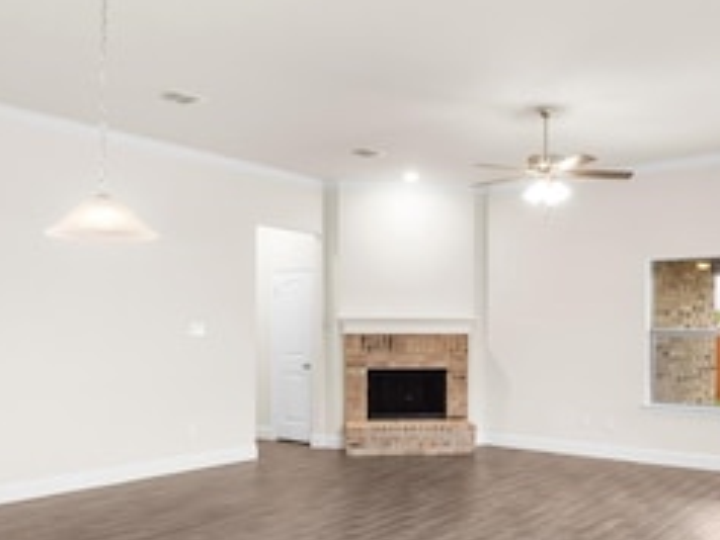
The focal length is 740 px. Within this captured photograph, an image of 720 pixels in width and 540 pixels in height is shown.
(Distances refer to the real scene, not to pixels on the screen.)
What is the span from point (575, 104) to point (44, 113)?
13.6 feet

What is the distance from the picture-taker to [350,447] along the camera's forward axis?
8.06 m

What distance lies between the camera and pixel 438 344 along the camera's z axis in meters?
8.52

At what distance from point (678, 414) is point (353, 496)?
3377mm

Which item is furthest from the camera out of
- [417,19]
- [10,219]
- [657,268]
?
[657,268]

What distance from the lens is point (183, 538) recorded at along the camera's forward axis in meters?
4.85

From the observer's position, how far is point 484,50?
4.42 metres

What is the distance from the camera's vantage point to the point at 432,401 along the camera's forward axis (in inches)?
337

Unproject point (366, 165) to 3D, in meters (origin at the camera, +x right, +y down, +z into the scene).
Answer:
(0.12, -1.05, 7.78)

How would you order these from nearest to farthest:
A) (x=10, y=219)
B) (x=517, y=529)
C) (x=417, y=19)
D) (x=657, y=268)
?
(x=417, y=19) → (x=517, y=529) → (x=10, y=219) → (x=657, y=268)

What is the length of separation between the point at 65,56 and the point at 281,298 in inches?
194

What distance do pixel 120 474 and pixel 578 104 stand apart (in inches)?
194

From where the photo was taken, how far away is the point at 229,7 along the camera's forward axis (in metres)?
3.98

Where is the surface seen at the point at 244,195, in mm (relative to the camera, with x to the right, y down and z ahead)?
(-1130, -730, 7853)

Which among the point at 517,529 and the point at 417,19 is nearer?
the point at 417,19

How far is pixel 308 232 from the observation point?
8524mm

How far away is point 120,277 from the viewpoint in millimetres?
6786

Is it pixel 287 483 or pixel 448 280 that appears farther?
pixel 448 280

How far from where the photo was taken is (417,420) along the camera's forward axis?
27.5 ft

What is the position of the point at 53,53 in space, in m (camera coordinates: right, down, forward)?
(-1.83, -1.30, 4.82)

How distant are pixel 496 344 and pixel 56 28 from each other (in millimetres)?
5647

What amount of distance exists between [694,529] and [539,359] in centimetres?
345

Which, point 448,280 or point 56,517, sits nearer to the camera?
point 56,517
